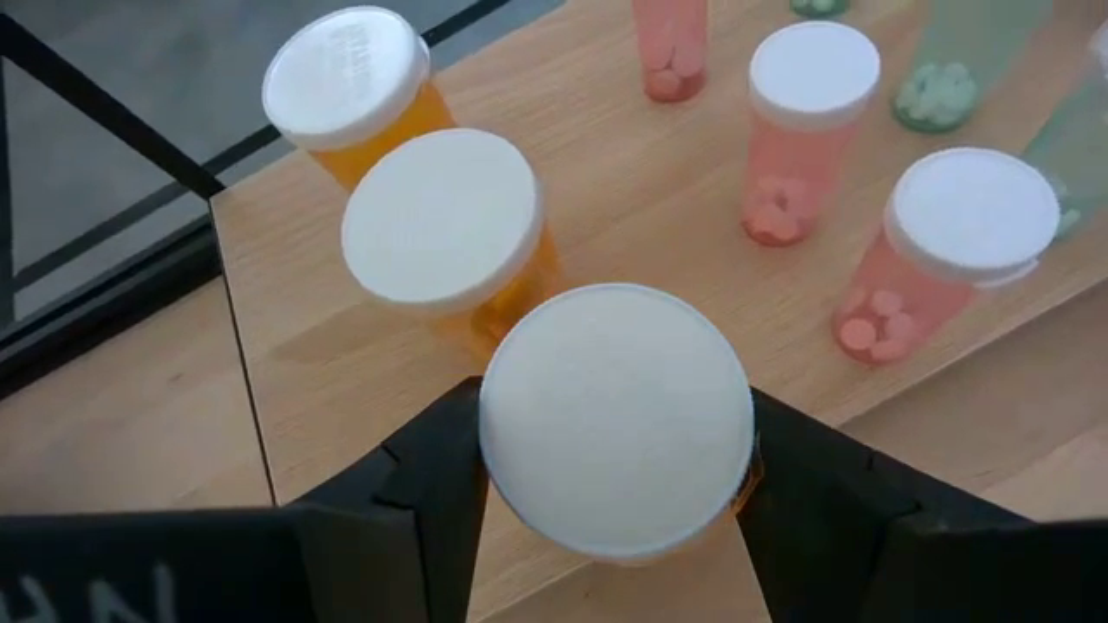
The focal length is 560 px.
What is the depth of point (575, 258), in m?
0.19
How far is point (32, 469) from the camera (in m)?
0.26
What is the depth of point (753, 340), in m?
0.16
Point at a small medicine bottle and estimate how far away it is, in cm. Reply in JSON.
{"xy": [972, 210], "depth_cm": 10.1}
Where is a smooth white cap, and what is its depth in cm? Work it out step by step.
Position in the image: (348, 71)
Edges: (276, 126), (412, 28)
Apparent span = sqrt((412 - 276)**2 + (126 - 28)**2) = 168 px
Real span ~ 4.4 cm
Distance from the camera = focal length * real span / apparent span = 560 * 4.4 / 168 = 14.7 cm
